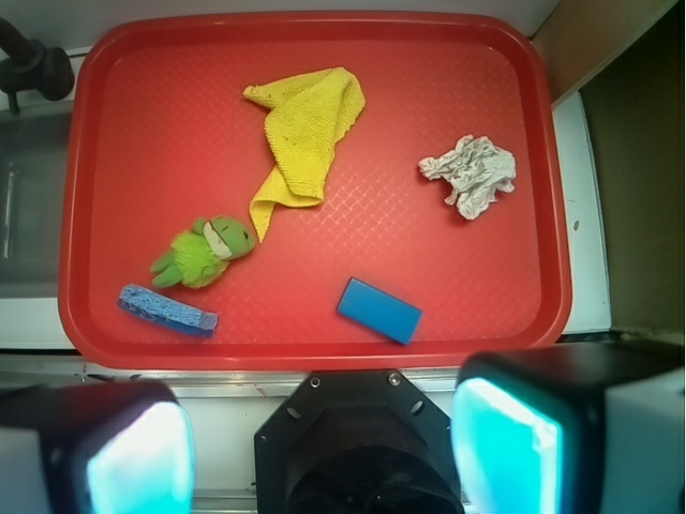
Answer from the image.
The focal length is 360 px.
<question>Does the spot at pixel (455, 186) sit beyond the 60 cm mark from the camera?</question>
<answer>No</answer>
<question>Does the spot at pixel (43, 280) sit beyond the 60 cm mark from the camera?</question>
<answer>No</answer>
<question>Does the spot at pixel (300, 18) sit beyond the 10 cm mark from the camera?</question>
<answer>Yes</answer>
